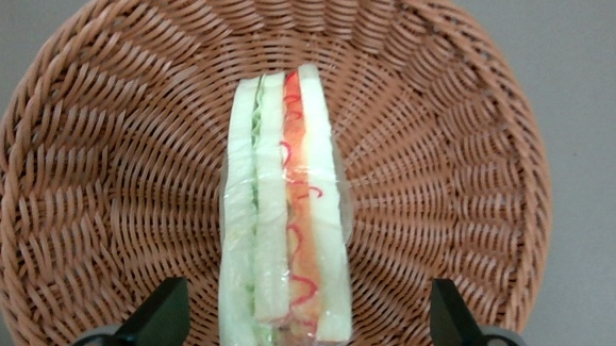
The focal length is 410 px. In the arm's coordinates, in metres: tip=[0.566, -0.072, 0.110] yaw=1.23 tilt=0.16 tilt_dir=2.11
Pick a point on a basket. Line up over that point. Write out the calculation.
Basket: pixel (117, 120)
Going straight down, the gripper lands at: (312, 285)
Gap right in the picture ≈ -0.111 m
Gap up in the picture ≈ 0.069 m
Picture right, in the arm's axes = (cos(yaw), sin(yaw)) = (cos(1.23), sin(1.23)) = (0.334, 0.942)
Picture up, in the arm's axes = (-sin(yaw), cos(yaw)) = (-0.942, 0.334)
Move = gap right × picture right + gap up × picture up = -0.111 × (0.334, 0.942) + 0.069 × (-0.942, 0.334) = (-0.102, -0.082) m
New position = tip + move = (0.566, -0.072) + (-0.102, -0.082) = (0.464, -0.154) m
Distance to move = √((-0.102)² + (-0.082)²) = 0.131 m
Lined up already (within 0.02 m)? 0.131 ≥ 0.02, so no
